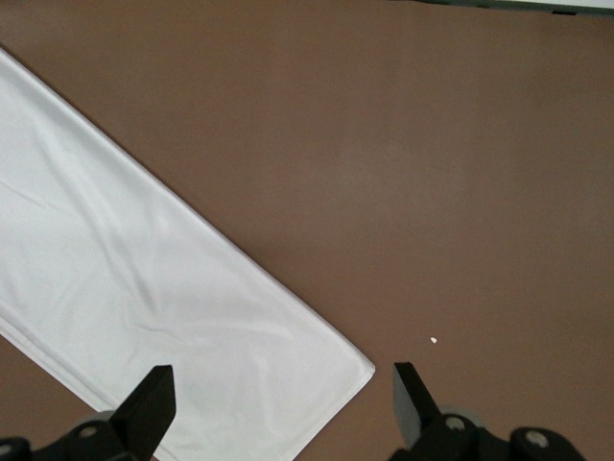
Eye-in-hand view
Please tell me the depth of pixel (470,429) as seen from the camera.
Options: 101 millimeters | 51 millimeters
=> 101 millimeters
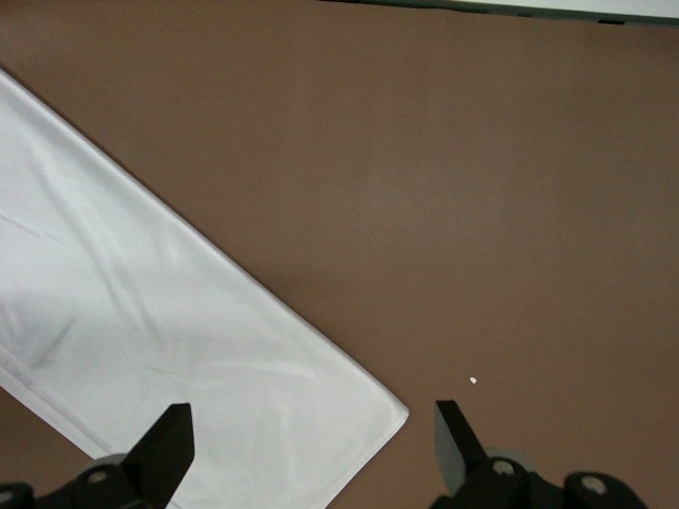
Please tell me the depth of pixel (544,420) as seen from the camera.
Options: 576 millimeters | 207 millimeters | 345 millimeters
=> 576 millimeters
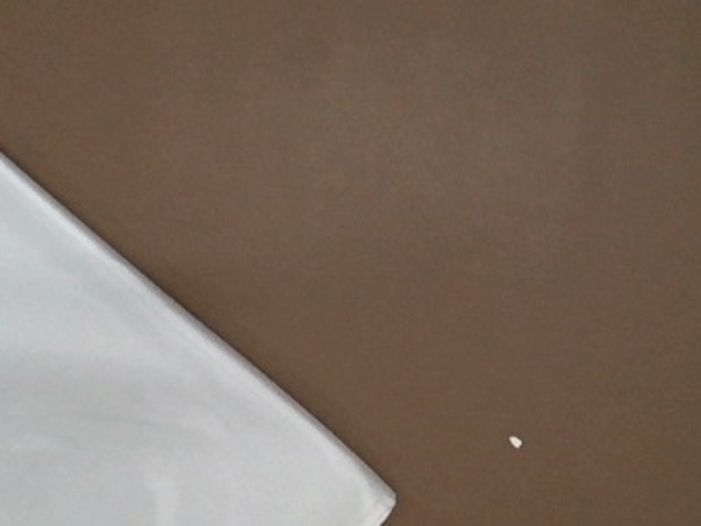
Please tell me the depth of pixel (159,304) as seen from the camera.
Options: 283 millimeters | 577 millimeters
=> 577 millimeters
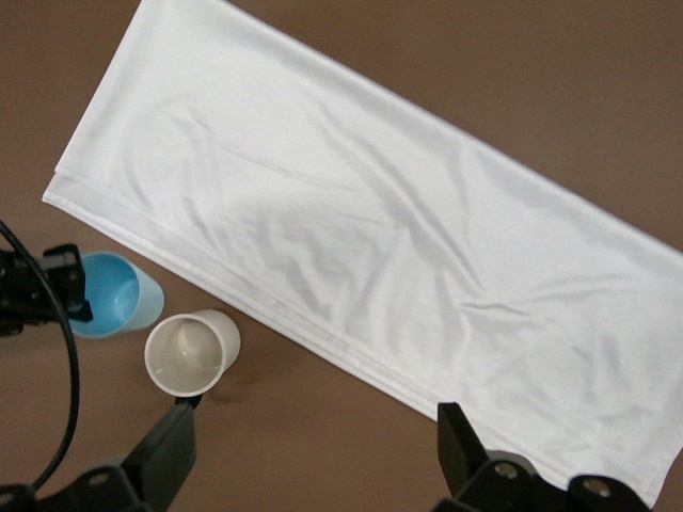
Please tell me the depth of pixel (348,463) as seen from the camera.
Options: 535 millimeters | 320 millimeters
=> 535 millimeters
